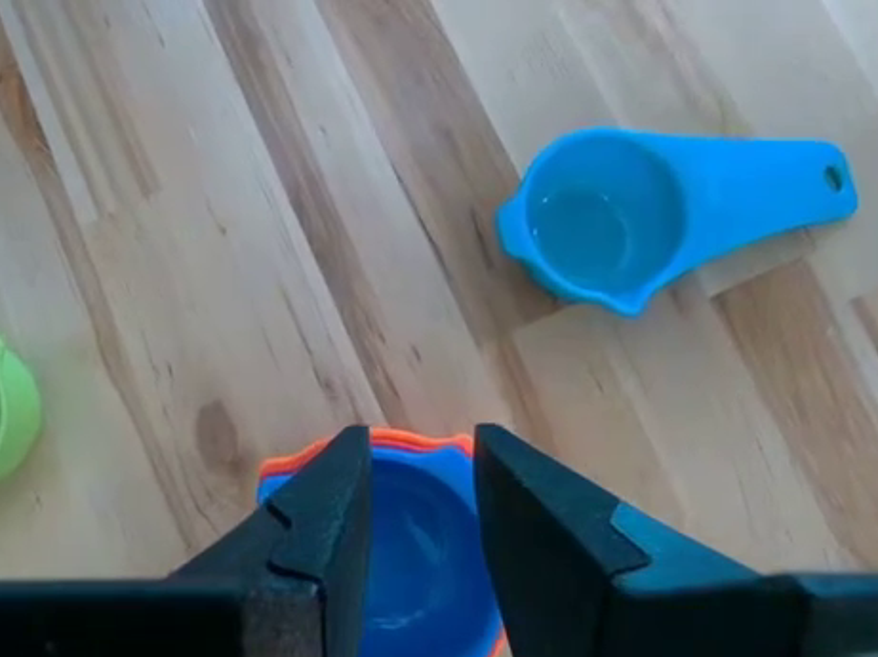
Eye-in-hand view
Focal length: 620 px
Compute the distance along the gripper's forward axis from the finger tips to the dark blue cup at (406, 543).
1) 0.036 m
2) 0.079 m
Answer:
2)
To line the tool tip up with the dark blue cup at (406, 543), do you move up or down in the image?
1) down
2) up
Answer:
1)
